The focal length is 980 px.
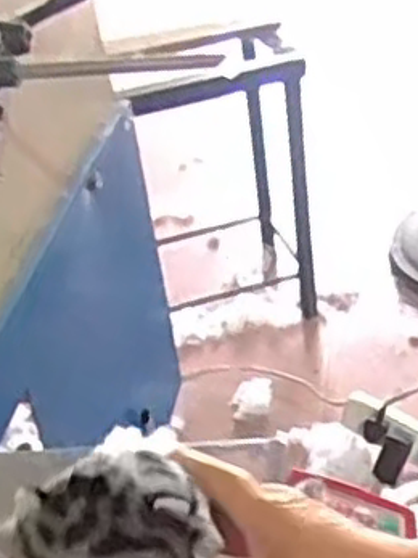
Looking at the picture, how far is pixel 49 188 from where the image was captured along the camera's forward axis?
986mm

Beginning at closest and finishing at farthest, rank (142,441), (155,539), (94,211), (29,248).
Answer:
(155,539)
(142,441)
(29,248)
(94,211)

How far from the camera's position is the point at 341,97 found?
2282 mm

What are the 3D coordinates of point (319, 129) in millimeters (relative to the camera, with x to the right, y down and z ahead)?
(268, -363, 2367)

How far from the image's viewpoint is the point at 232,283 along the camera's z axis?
1.807 metres

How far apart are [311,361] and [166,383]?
0.935ft

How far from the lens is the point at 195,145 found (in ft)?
7.432

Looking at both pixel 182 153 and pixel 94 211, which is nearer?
pixel 94 211

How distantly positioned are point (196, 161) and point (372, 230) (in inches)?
20.45

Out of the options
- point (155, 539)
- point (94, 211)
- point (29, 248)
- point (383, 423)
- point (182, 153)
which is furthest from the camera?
point (182, 153)

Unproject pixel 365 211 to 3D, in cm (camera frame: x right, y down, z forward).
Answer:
(39.9, -17.2, 247.1)

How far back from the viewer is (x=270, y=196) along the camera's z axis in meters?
1.795

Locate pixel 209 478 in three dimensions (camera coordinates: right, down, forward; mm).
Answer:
(1, 99, 488)

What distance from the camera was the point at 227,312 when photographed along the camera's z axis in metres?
1.722

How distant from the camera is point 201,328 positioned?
5.671 feet

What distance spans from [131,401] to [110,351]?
0.085 metres

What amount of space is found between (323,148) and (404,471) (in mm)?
1209

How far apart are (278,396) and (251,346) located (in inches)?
4.60

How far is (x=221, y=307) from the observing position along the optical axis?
5.664ft

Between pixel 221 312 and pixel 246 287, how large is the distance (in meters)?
0.068

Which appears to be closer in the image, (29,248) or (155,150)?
(29,248)

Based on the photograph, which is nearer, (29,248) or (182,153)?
(29,248)

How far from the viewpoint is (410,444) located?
134.0 centimetres
